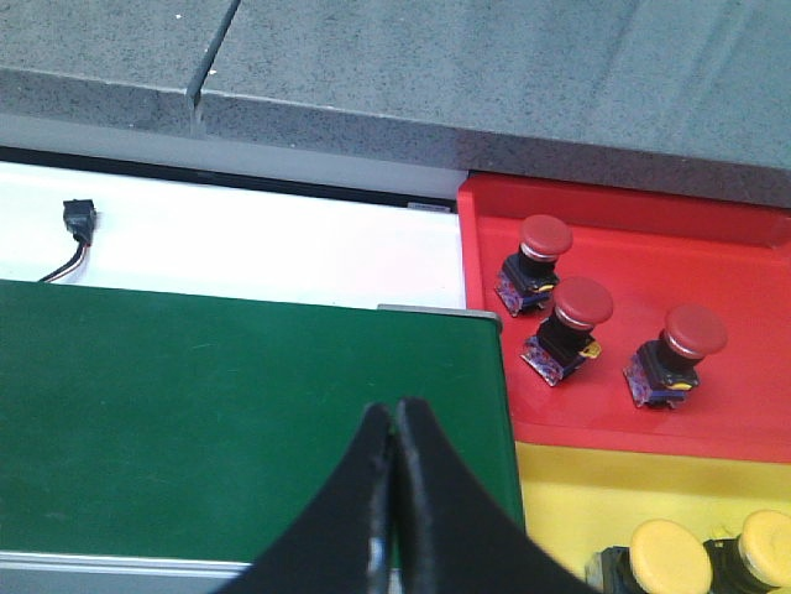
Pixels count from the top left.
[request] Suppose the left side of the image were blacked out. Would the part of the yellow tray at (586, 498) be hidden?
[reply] no
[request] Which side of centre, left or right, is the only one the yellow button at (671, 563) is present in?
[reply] right
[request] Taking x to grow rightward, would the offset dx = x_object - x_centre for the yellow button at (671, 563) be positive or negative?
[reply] positive
